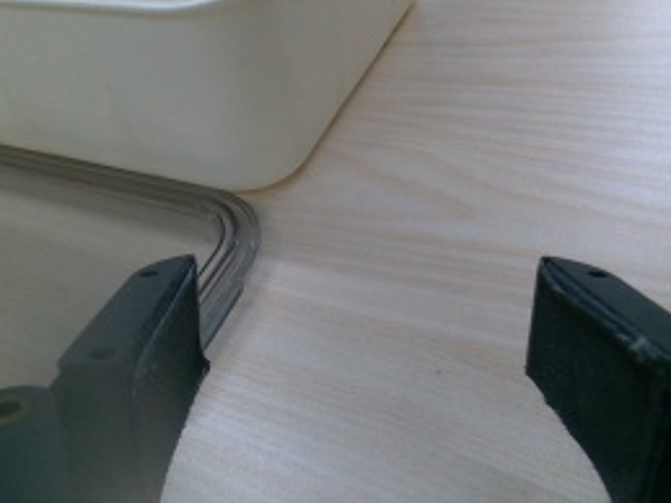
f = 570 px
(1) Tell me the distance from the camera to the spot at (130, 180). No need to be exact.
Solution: About 9 inches
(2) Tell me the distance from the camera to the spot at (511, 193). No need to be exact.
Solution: About 8 inches
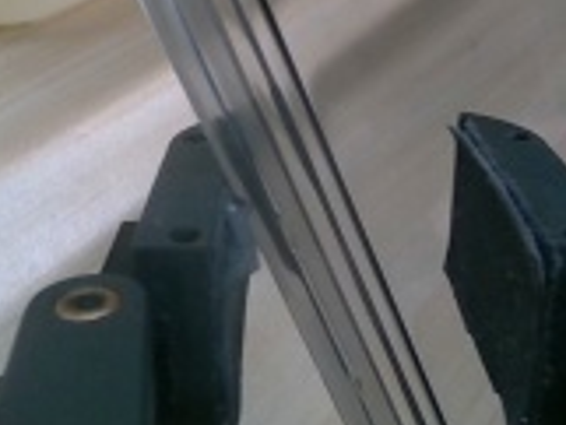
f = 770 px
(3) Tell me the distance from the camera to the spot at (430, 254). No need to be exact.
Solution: About 6 inches
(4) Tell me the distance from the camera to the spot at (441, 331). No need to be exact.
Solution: About 6 inches
